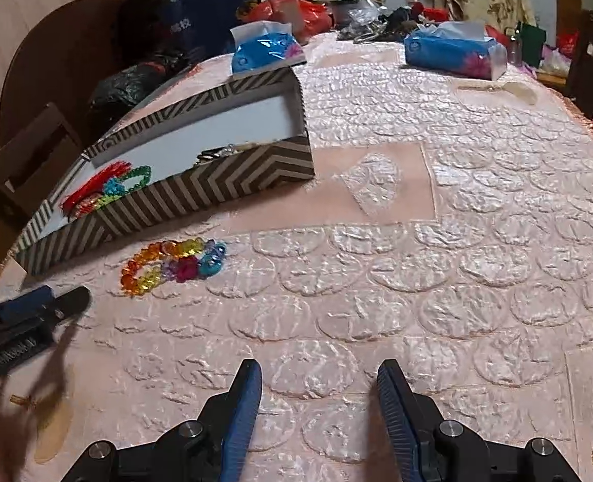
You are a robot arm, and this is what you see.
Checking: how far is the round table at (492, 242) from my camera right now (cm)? It's about 15.4 cm away.
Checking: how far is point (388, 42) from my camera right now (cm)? It's about 56.6 cm away.
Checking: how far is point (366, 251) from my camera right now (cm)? It's about 17.1 cm away.
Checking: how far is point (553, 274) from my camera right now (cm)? It's about 12.8 cm away.
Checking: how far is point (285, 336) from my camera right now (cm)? It's about 14.5 cm away.
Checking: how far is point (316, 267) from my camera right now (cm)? It's about 17.1 cm away.
